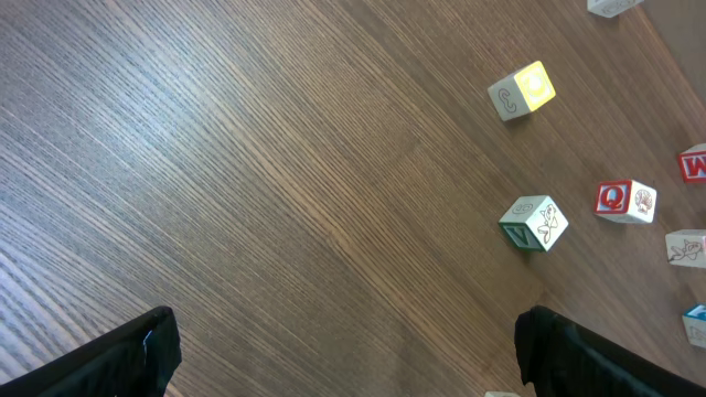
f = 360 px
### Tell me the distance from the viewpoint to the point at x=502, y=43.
It's roughly 29.5 cm from the lens.

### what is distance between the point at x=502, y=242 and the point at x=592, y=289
Approximately 10.7 cm.

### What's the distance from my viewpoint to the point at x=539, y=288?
I'd estimate 29.4 cm.

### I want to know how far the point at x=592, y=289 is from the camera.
31.3 cm.

